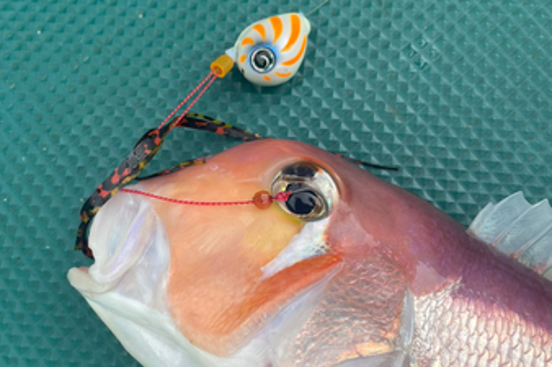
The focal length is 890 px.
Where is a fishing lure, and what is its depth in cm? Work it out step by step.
Location: (271, 49)
Edge pixels: (240, 72), (307, 22)
Size in pixels = √((307 − 240)² + (72 − 22)²) = 84 px
Actual size ≈ 3.3 cm
Depth = focal length × actual size / size in pixels = 890 × 3.3 / 84 = 35.0 cm
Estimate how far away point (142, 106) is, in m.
0.374
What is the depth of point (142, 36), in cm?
37.7
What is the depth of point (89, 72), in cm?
37.7
